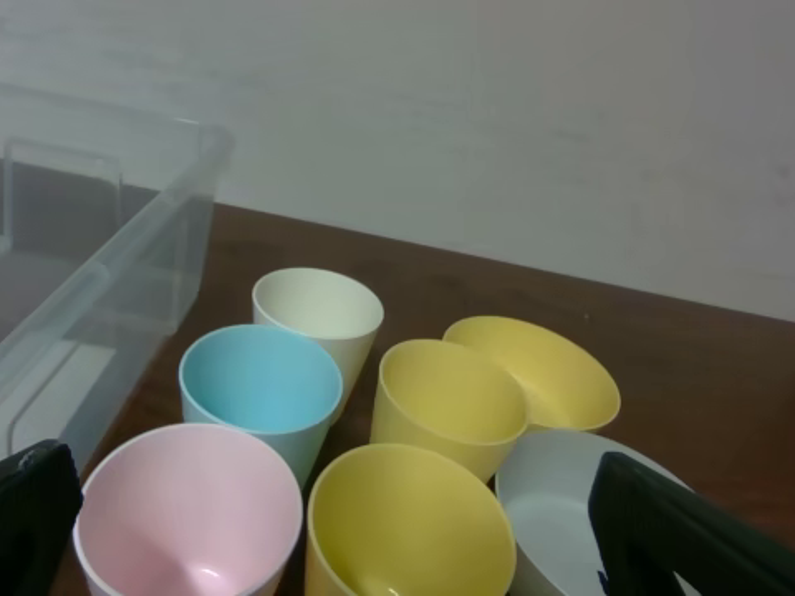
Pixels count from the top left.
Is the pink cup at column 189, row 520 or the yellow cup at column 568, row 383 located farther from the gripper's fingertips? -> The yellow cup.
Should the container at column 9, row 201 be moved right or left so that it lands in the horizontal middle of the photo? -> Right.
If the gripper moves 20 in forward, will its fingertips undershoot the container at column 9, row 201? -> No.
Keeping the yellow bowl at column 451, row 399 where it is, which way must the pink cup at column 189, row 520 be moved to reach it, right or left? -> Right.
Take the container at column 9, row 201 as the reference point: in the frame, is the pink cup at column 189, row 520 up or down from it? -> Down.
